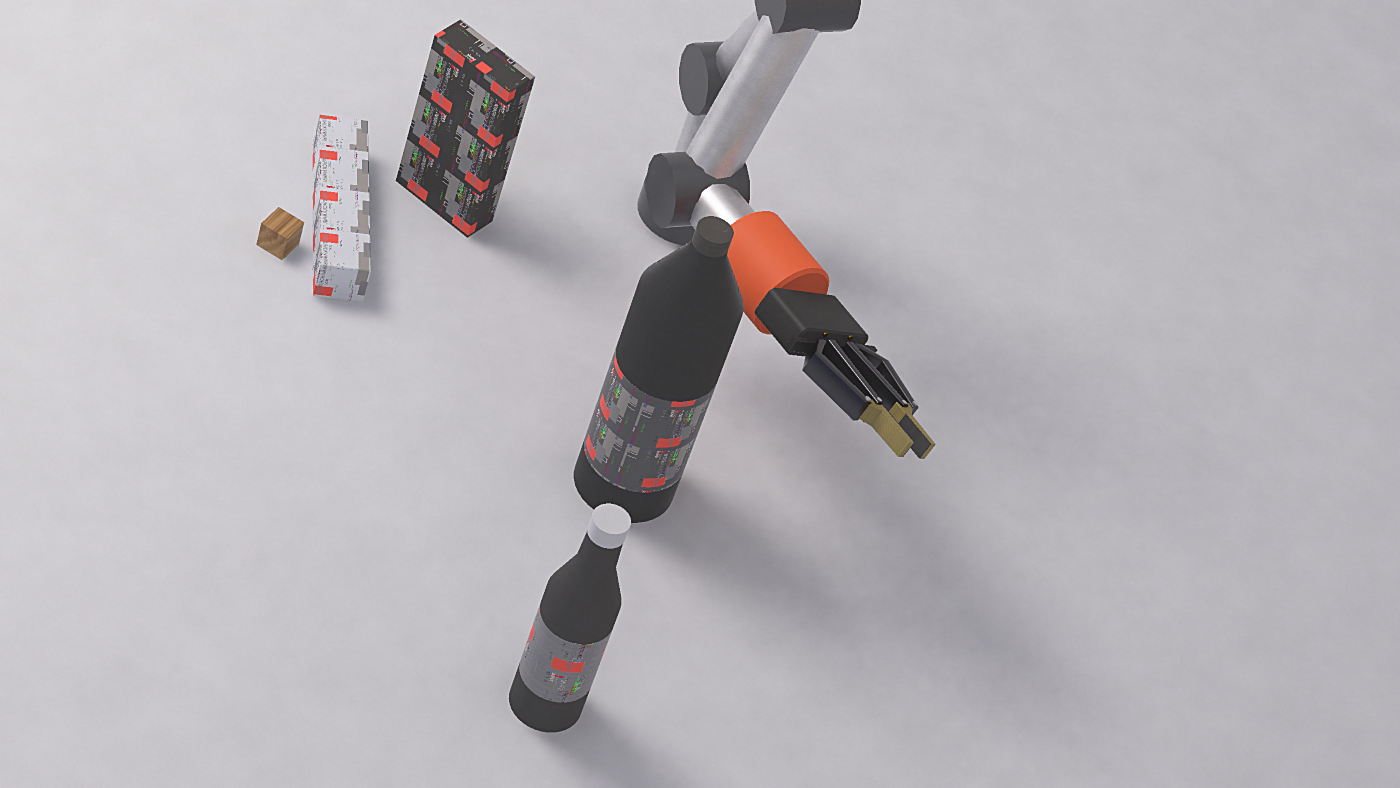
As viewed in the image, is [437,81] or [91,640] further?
[437,81]

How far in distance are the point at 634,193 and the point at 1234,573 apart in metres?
0.646

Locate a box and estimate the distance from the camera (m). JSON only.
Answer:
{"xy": [340, 208], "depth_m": 3.139}

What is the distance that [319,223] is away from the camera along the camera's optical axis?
3125mm

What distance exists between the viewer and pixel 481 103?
122.52 inches

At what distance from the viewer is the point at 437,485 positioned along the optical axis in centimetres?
300.6

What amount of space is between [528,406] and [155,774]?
0.523 metres

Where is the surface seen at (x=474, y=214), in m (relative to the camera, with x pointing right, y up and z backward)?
(-0.200, 0.159, -3.189)

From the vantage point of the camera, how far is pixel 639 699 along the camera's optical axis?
2.907 meters

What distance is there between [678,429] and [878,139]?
0.590 m

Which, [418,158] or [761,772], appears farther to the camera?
[418,158]

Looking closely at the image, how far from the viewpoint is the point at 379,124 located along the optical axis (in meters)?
3.281

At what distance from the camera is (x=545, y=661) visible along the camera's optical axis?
280.3 cm

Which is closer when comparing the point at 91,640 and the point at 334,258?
the point at 91,640

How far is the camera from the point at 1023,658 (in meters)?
3.041

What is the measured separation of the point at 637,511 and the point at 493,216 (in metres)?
0.355

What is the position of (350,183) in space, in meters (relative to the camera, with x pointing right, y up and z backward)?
(-0.307, 0.185, -3.162)

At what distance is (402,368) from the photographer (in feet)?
10.122
